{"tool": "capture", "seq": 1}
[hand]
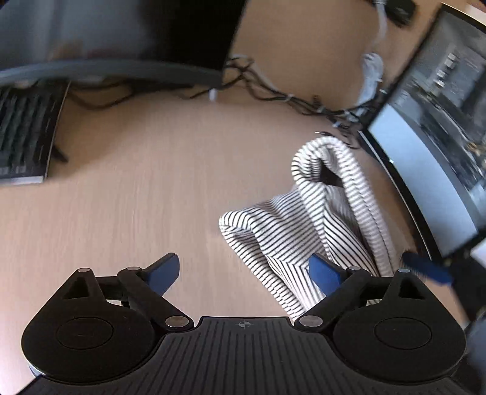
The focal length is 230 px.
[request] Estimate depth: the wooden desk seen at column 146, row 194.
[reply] roughly 18.6cm
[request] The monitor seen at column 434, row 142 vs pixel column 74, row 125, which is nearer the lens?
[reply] pixel column 74, row 125
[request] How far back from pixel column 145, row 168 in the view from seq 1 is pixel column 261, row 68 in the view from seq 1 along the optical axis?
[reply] roughly 16.2cm
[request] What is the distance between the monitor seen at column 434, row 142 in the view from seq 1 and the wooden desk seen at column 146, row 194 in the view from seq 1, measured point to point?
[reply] roughly 43.2cm
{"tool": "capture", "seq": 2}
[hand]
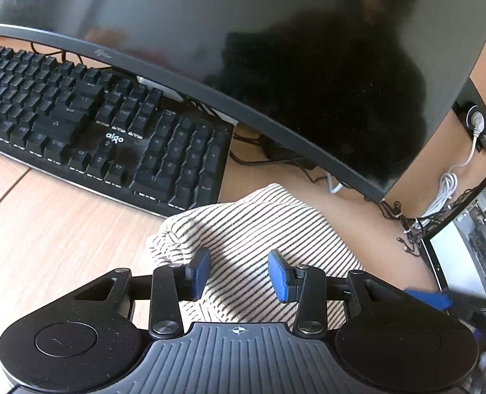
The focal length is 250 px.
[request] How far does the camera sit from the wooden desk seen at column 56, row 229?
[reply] roughly 14.6cm
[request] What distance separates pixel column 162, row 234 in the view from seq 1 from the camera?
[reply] roughly 17.0cm
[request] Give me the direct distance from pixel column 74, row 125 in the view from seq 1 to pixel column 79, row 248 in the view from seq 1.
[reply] roughly 16.0cm
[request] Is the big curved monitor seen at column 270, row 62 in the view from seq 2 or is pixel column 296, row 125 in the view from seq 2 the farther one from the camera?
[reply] pixel column 296, row 125 in the view from seq 2
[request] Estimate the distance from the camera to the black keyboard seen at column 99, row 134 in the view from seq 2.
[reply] roughly 18.5cm
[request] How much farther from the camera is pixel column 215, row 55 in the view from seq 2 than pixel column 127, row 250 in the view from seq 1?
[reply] 3.6cm
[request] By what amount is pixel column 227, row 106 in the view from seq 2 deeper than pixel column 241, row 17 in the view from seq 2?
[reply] roughly 5.1cm
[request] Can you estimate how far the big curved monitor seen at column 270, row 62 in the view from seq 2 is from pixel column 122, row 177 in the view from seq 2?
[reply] roughly 15.7cm
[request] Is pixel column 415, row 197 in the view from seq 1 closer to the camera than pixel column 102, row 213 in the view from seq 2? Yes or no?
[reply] no
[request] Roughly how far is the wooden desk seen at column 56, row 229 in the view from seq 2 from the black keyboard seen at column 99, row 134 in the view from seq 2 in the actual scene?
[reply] roughly 8.9cm
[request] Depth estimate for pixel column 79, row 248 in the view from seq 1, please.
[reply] roughly 13.6cm
